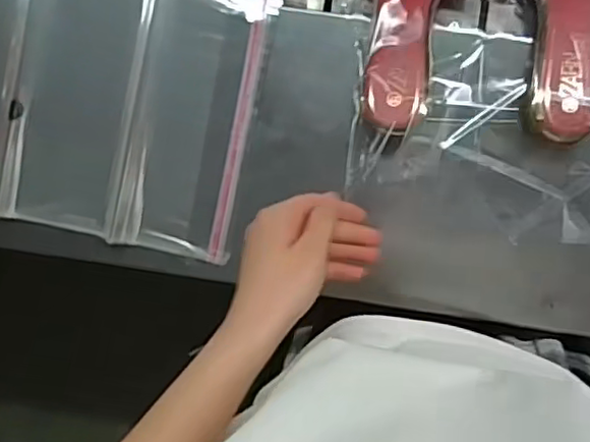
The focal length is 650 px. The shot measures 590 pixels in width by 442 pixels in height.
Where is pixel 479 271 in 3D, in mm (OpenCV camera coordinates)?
(158, 43, 548)

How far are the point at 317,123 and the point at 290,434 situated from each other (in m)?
0.29

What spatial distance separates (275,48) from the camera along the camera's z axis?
54.1cm

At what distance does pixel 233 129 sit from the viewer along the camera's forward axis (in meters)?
0.56

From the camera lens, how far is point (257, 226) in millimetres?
452

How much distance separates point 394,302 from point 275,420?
0.791ft

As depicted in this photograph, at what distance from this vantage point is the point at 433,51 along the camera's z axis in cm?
52.2

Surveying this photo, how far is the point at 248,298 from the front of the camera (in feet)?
1.42

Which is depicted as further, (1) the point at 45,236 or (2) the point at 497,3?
(1) the point at 45,236

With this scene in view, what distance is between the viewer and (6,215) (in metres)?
0.59

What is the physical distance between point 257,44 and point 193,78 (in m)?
0.06

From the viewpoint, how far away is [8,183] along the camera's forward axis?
585 millimetres

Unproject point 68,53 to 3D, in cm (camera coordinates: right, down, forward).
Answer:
(-18.8, -14.0, 55.7)

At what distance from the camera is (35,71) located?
22.23 inches

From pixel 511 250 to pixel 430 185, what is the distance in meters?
0.09

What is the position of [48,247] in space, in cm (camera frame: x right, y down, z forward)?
(-21.7, 2.3, 60.3)

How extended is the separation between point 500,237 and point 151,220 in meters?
0.30

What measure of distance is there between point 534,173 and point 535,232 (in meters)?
0.05

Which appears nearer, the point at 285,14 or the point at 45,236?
the point at 285,14

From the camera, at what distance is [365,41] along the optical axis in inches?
20.01
